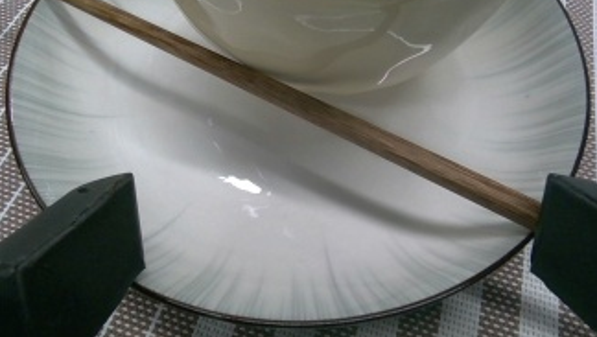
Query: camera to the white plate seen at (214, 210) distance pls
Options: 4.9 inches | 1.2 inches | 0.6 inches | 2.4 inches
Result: 4.9 inches
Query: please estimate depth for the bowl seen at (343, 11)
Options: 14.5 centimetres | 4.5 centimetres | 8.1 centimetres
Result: 8.1 centimetres
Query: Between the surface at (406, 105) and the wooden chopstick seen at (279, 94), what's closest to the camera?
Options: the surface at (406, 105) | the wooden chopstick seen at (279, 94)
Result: the wooden chopstick seen at (279, 94)
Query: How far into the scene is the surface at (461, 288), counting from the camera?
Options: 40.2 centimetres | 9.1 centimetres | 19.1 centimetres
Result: 9.1 centimetres
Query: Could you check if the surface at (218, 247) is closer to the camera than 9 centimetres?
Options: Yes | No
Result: No
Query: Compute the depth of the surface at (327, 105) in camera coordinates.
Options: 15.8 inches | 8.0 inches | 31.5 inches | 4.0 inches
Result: 4.0 inches
